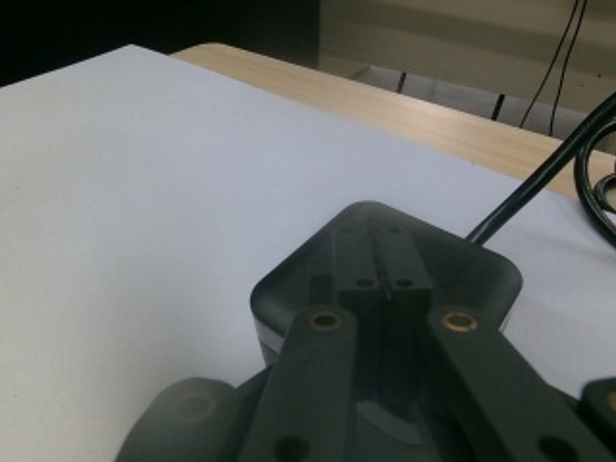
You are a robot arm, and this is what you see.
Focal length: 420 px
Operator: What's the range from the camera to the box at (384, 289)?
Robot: 7.9 cm.
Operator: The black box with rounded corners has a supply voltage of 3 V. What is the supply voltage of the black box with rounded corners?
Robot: Its supply voltage is 3 V.
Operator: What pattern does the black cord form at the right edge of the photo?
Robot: Coiled loops
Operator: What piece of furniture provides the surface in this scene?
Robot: Table
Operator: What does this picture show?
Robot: A dark gripper is positioned over a black, rounded-corner box on a white sheet covering part of a light wooden table, with a black cable nearby.
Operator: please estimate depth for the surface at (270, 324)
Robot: 9.0 cm.
